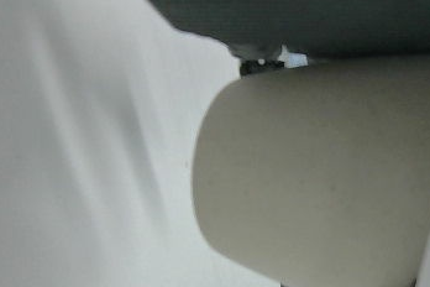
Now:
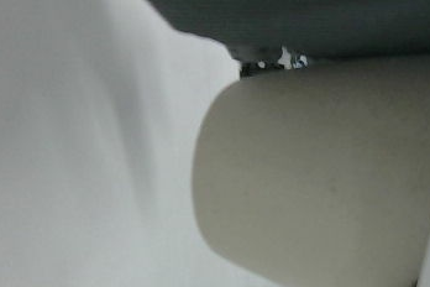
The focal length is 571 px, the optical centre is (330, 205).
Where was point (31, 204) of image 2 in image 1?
out of view
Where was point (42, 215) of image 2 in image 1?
out of view
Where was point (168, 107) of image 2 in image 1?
out of view
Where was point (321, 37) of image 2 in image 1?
on the gripper
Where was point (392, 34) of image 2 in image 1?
on the gripper
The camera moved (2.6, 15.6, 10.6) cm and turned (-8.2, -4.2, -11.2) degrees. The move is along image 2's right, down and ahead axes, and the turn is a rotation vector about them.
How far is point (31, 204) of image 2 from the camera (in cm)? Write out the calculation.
Same point in image 1: out of view, so can't triangulate
Depth: about 22.7 cm
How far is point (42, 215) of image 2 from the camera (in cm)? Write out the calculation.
Same point in image 1: out of view, so can't triangulate
Depth: about 23.5 cm
